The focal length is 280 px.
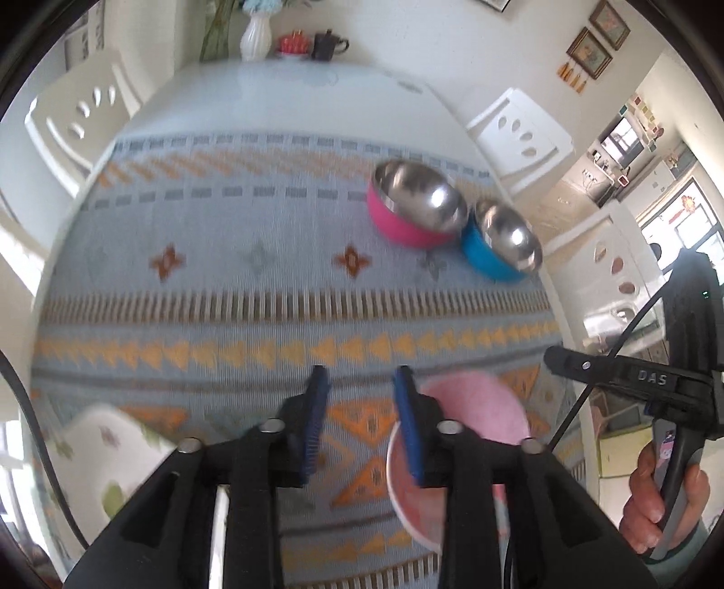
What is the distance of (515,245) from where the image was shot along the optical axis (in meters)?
0.336

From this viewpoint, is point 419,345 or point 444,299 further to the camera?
point 444,299

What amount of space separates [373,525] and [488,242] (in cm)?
30.8

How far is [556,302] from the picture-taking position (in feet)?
1.243

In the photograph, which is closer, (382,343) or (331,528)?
(331,528)

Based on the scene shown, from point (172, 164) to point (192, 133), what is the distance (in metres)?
0.086

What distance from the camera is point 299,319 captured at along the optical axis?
251mm

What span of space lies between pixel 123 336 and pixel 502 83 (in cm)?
131.8

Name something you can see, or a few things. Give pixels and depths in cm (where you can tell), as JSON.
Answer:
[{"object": "patterned blue cloth", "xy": [254, 271], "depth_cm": 25.8}, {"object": "white worktop", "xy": [289, 86], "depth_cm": 46.7}, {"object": "white vase", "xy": [255, 36]}, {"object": "pink plate", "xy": [479, 407]}, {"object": "dark teapot", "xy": [327, 45]}]

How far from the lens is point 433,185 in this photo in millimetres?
314

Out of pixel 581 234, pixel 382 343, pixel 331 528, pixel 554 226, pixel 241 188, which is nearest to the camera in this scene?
pixel 331 528

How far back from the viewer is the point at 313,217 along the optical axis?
307mm

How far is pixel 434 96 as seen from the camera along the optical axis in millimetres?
677

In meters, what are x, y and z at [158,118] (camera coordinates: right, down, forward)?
(-0.370, -0.339, 0.326)

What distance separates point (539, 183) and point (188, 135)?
0.856m

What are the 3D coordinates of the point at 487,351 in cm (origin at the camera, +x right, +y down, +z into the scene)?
(14.8, 5.7, 29.4)

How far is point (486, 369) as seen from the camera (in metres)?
0.283

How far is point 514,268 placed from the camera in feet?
0.921
